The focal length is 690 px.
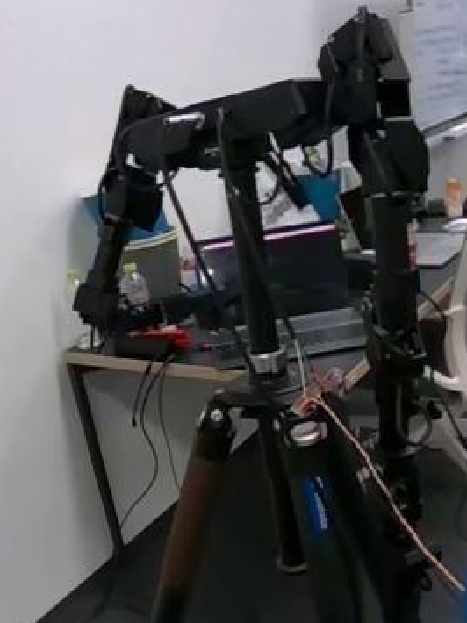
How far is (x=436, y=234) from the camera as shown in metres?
2.35

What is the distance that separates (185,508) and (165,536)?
137.2 cm

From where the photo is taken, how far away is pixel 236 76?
2.44m

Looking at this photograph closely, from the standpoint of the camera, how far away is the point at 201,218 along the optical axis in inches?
92.69

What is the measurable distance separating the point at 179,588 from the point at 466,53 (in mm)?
3304

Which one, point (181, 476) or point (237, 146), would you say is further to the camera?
point (181, 476)

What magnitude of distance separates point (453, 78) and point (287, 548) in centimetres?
306.0

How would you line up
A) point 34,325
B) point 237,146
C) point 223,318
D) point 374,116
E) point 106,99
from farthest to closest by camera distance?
1. point 106,99
2. point 34,325
3. point 223,318
4. point 237,146
5. point 374,116

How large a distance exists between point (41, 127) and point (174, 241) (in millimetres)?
434

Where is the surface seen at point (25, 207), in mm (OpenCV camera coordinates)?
(-511, -252, 1713)

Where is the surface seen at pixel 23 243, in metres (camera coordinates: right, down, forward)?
(-0.516, -0.167, 1.708)

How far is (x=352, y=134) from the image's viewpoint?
1.997ft

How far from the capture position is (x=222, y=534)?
2072 mm

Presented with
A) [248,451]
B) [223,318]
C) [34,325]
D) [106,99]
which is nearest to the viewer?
[223,318]

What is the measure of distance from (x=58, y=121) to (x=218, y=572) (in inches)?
50.75

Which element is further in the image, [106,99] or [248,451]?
[248,451]

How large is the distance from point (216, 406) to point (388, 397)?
0.603ft

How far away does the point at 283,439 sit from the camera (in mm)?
680

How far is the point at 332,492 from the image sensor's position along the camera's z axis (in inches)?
27.82

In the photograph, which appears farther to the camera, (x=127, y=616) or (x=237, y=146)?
(x=127, y=616)

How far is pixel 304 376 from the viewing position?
2.142 ft

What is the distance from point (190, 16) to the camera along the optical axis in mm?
2225

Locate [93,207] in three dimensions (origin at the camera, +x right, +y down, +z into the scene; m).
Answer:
(-0.361, -0.264, 1.810)
